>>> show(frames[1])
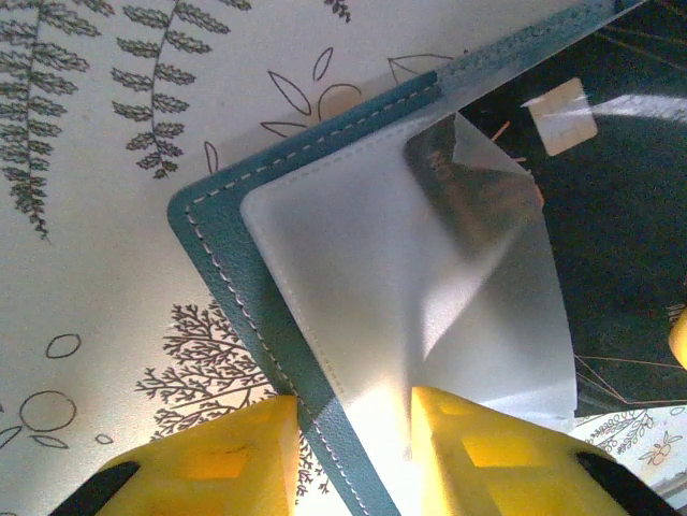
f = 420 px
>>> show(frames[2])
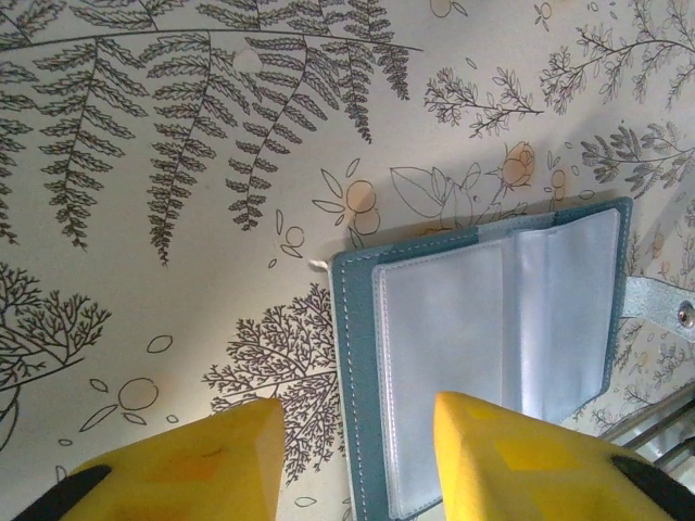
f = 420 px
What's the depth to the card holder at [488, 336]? About 6.2 in.
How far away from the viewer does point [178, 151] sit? About 4.0 in.
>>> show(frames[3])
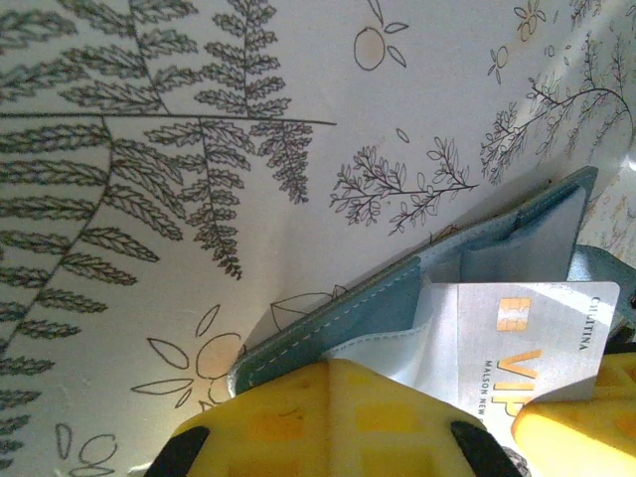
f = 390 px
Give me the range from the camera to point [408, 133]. About 3.6 in.
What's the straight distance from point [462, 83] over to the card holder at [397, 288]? About 2.2 in.
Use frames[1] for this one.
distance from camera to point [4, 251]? About 2.8 in.
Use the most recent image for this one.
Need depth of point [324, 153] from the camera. About 3.0 in.
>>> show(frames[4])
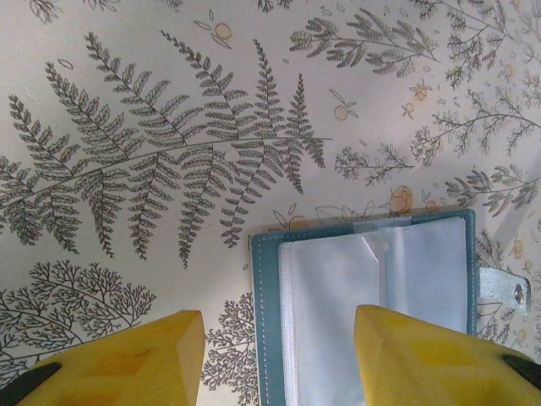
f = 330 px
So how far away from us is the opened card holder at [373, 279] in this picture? About 6.9 in.
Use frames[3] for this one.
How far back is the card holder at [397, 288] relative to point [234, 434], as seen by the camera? About 1.5 in.
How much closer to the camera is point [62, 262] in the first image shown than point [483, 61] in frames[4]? 6.2 in.
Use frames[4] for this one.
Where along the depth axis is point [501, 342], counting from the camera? About 9.5 in.
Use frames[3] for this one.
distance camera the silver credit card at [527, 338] About 4.3 in.
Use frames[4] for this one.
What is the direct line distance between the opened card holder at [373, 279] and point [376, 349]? About 4.1 in.
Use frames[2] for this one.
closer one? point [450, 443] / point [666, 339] Point [450, 443].
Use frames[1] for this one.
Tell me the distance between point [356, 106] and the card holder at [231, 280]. About 1.6 in.
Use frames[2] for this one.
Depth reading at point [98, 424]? About 4.1 in.
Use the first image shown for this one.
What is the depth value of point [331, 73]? About 3.2 in.
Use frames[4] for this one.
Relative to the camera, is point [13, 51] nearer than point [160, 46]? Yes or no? Yes.
